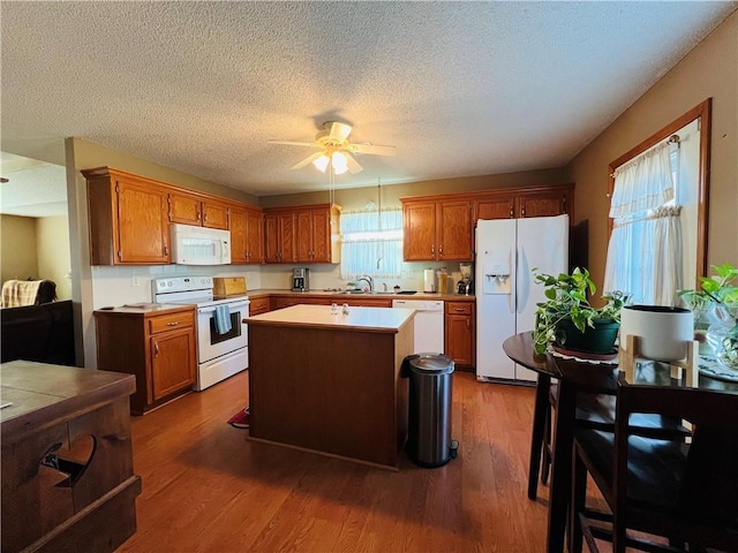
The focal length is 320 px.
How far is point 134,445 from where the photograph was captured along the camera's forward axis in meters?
2.36

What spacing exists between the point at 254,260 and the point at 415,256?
7.80 feet

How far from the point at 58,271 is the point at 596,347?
8.70 m

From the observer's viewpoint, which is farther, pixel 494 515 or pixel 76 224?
pixel 76 224

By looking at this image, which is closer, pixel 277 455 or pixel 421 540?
pixel 421 540

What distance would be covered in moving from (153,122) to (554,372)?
315 centimetres

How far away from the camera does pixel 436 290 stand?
14.4ft

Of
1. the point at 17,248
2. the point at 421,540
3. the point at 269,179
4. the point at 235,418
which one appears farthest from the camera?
the point at 17,248

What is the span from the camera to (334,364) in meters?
2.14

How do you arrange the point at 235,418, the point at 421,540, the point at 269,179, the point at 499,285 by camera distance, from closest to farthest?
the point at 421,540
the point at 235,418
the point at 499,285
the point at 269,179

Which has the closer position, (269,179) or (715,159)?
(715,159)

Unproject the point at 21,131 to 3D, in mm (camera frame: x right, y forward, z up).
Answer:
(-2827, 2617, 1177)

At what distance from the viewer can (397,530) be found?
5.21ft

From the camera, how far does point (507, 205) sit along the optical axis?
151 inches

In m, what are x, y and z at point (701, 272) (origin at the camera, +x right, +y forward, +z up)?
(1.73, 1.67, 0.02)

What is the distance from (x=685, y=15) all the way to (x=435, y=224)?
2780 mm

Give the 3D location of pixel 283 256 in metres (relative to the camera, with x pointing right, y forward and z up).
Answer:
(-1.33, 4.99, 0.31)

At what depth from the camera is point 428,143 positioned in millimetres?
3027

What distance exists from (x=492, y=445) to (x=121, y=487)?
2181 mm

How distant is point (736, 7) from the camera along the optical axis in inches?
56.2

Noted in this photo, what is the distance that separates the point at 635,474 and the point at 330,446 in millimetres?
1681

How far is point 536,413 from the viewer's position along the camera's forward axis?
1.77m

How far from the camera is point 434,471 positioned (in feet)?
6.68
